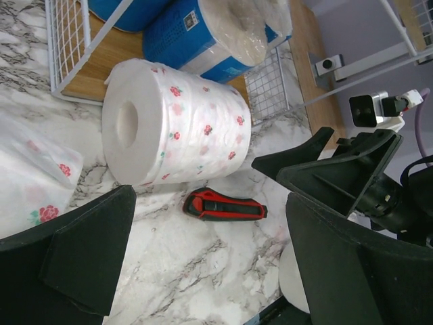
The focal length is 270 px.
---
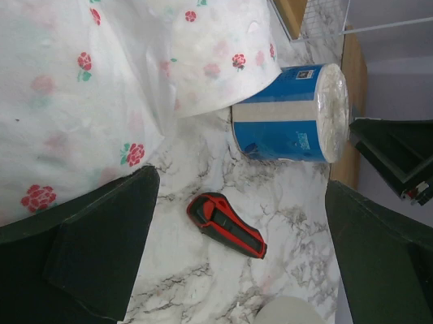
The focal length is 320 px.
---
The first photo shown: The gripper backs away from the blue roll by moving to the right.
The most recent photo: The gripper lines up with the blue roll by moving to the right.
